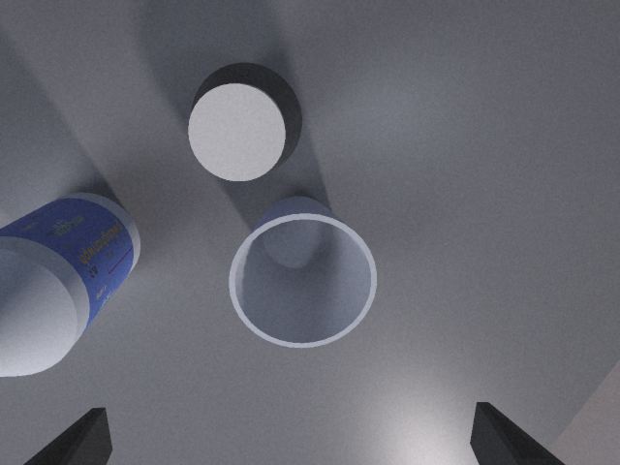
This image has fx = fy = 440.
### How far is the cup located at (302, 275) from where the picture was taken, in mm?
approx. 298 mm

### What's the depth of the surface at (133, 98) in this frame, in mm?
approx. 267 mm

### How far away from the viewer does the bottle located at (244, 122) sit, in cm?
approx. 13.6 cm

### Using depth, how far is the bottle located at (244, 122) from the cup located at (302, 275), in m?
approx. 0.175 m

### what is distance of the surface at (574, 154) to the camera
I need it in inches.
approx. 11.7 in

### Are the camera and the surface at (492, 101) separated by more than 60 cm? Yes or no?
no

